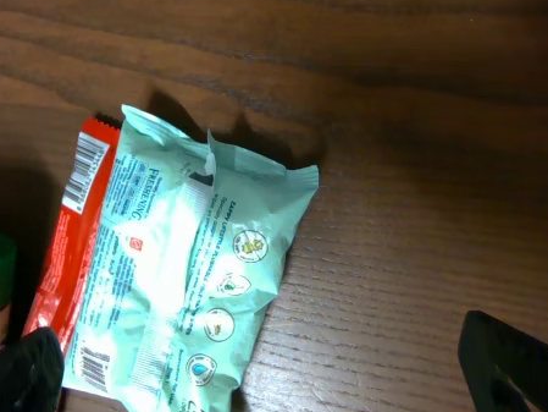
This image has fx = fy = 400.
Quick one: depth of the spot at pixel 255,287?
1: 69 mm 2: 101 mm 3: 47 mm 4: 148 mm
4
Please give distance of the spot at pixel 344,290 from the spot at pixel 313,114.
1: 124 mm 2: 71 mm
2
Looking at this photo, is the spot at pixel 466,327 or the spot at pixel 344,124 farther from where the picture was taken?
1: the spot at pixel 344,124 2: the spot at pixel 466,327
1
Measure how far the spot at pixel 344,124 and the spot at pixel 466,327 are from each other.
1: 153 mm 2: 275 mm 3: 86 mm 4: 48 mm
3
